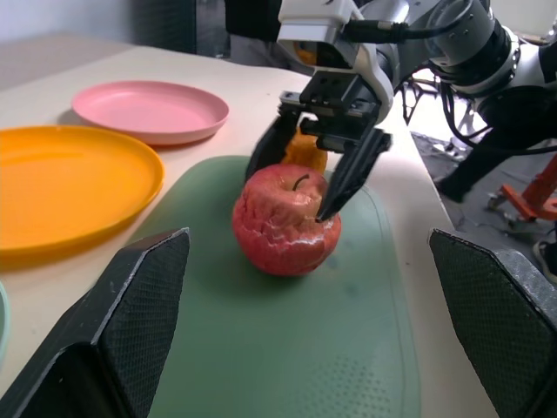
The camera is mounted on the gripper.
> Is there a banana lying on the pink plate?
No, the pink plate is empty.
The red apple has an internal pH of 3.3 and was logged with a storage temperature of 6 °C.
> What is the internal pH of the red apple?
3.3
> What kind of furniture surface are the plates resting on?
A pale tabletop
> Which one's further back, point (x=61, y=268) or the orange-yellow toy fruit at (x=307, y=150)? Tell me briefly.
the orange-yellow toy fruit at (x=307, y=150)
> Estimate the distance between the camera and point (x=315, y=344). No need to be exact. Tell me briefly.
Close to 8 inches.
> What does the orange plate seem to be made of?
Plastic
